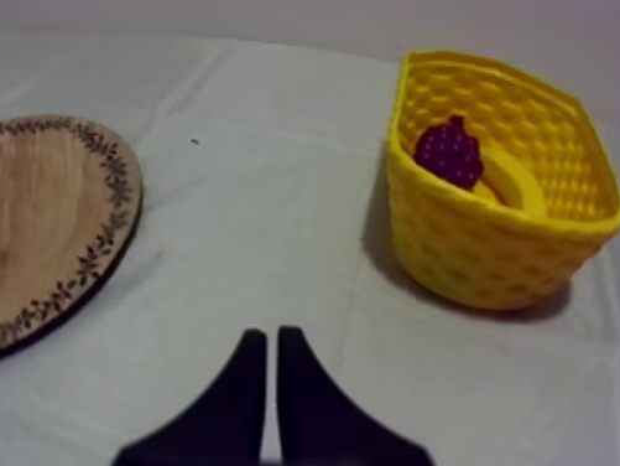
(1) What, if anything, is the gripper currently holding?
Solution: Nothing; it is empty.
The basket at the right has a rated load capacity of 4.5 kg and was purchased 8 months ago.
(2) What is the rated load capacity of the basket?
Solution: 4.5 kg
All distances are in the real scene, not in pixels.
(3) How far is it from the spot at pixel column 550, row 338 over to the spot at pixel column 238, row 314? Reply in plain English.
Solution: A string stretched from the spot at pixel column 550, row 338 to the spot at pixel column 238, row 314 would measure 230 millimeters.
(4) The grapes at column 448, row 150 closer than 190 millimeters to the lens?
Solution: No
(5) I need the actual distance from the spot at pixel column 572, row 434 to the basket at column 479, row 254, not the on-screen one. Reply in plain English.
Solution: In the real scene, the spot at pixel column 572, row 434 and the basket at column 479, row 254 are separated by 142 millimeters, point to point.
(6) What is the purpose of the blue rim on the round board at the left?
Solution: The rim is not blue; it has a dark leafy pattern.
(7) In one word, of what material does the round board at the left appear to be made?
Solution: Wood
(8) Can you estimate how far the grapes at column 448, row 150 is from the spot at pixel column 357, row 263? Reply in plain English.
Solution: The direct distance between the spot at pixel column 357, row 263 and the grapes at column 448, row 150 works out to 130 millimeters.
